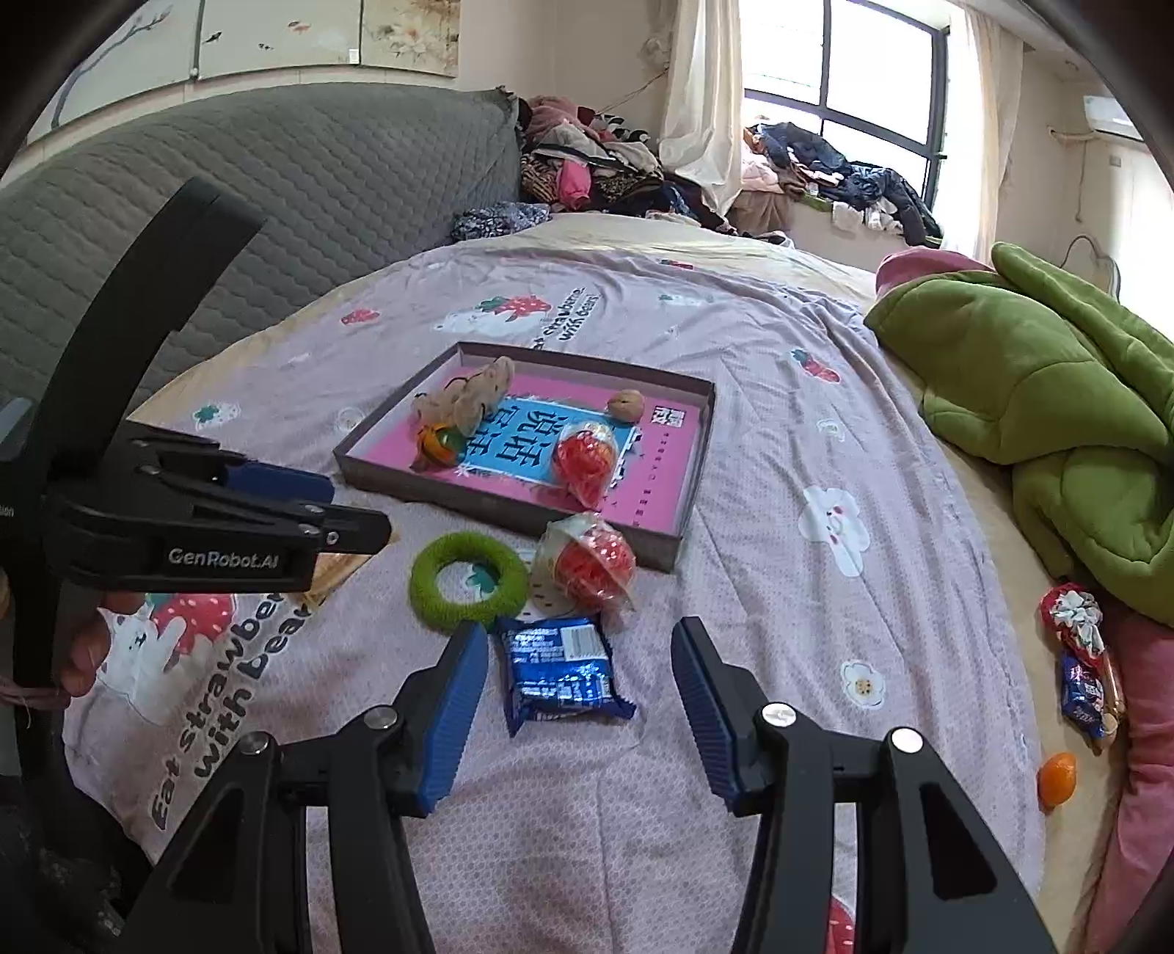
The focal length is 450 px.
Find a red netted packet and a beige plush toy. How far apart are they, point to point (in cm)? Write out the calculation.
Red netted packet: at (582, 456), depth ~ 31.9 cm
Beige plush toy: at (469, 396), depth ~ 38.6 cm
Gap in the image plane ~ 12.0 cm
Depth gap = 38.6 - 31.9 = 6.7 cm
Straight-line distance = sqrt(gap in the image plane**2 + depth gap**2) = sqrt(12.0**2 + 6.7**2) = 13.7 cm
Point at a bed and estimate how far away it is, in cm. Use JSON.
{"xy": [771, 456], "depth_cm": 39.9}
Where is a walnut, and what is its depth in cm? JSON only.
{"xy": [626, 404], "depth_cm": 41.0}
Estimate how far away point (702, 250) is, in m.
1.07
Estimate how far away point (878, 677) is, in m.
0.23
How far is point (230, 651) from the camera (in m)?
0.22
